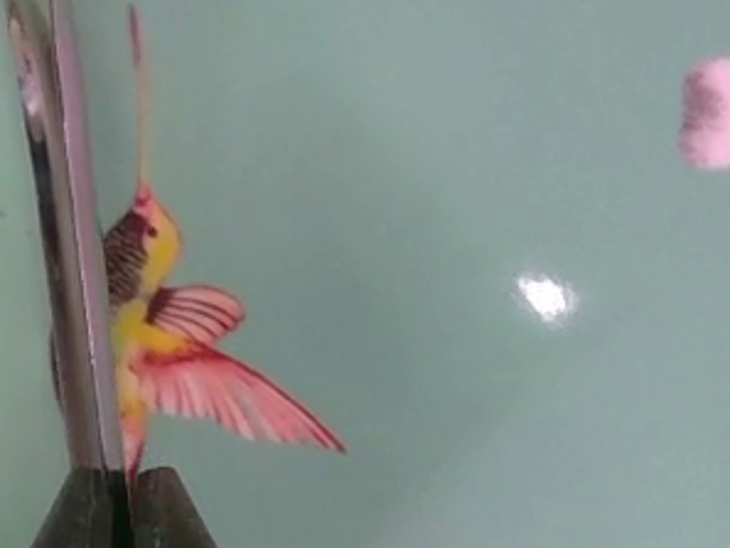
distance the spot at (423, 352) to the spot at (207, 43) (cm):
6
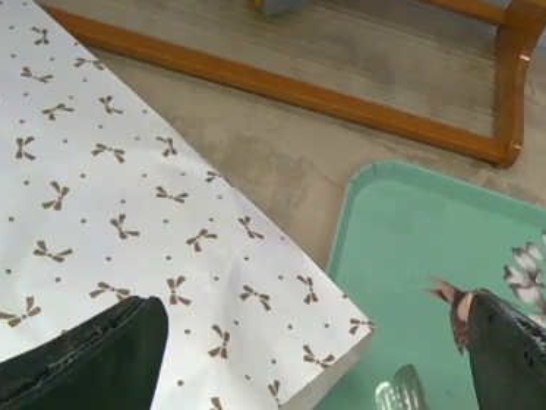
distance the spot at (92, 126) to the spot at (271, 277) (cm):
14
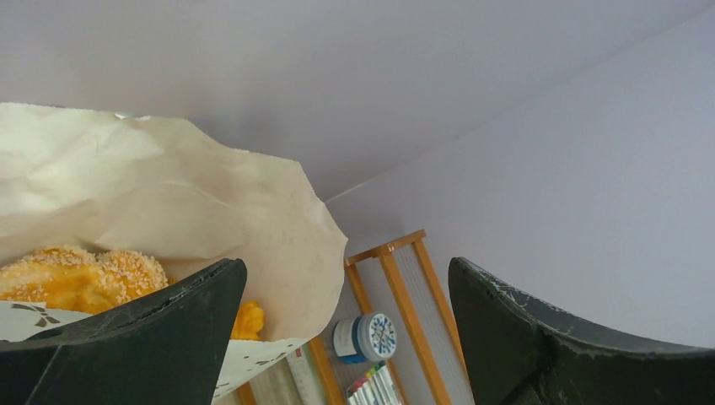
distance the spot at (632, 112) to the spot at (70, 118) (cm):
54
